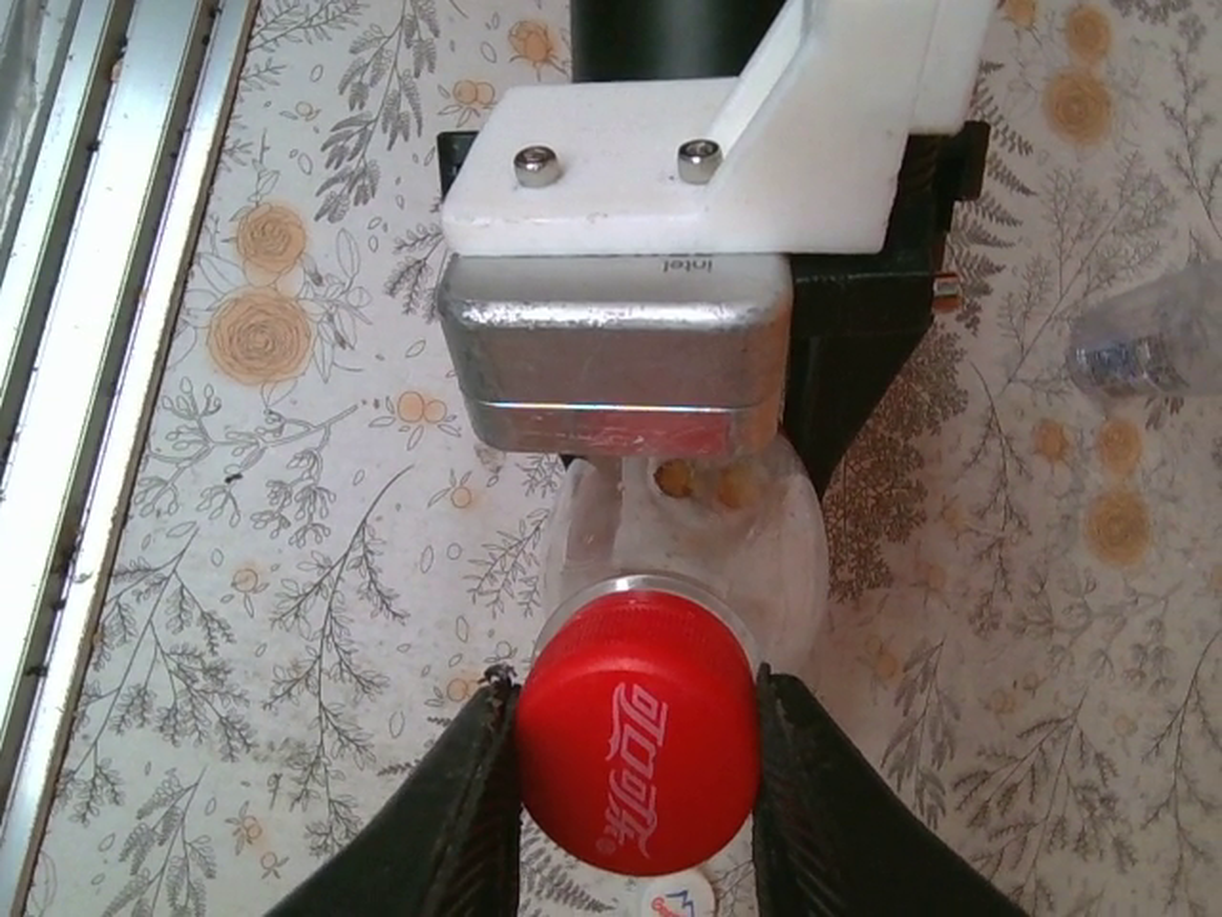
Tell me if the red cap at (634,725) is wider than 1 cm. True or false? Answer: True
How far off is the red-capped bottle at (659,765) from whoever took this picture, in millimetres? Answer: Maybe 83 mm.
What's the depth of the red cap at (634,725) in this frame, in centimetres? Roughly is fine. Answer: Its depth is about 8 cm.
